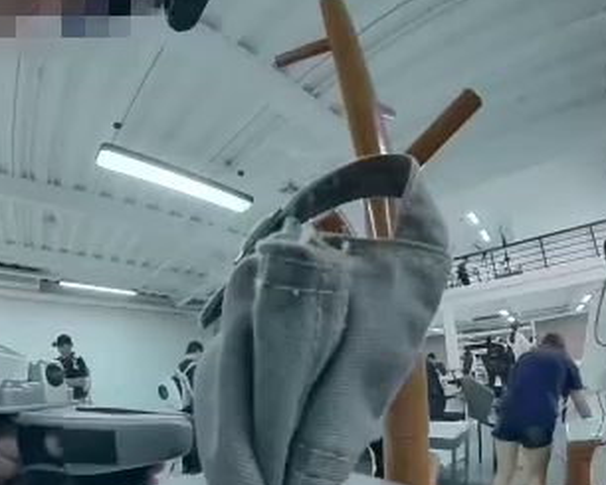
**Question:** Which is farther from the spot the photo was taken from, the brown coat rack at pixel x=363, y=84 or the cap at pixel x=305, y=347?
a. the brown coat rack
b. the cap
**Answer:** a

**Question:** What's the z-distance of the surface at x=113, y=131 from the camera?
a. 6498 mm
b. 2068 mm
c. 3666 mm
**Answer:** b

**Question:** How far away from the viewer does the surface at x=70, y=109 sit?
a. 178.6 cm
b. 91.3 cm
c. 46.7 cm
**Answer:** a

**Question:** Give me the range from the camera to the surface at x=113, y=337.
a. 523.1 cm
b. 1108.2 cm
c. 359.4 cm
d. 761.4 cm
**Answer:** c

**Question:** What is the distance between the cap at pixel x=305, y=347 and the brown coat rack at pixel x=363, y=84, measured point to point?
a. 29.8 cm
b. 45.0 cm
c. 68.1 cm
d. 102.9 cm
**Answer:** a

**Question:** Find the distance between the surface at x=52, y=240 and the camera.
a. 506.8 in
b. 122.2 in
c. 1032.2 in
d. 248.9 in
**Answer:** b

